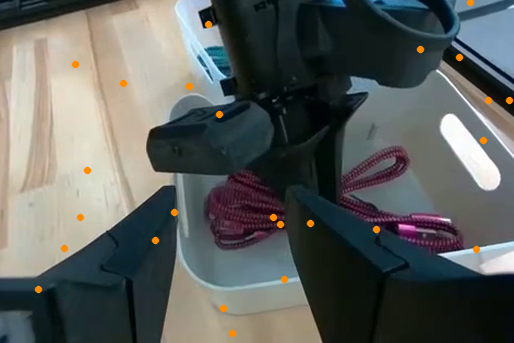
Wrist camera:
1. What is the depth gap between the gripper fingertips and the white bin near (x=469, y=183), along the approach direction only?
12.0 centimetres.
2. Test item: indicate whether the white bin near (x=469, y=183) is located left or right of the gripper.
Right.
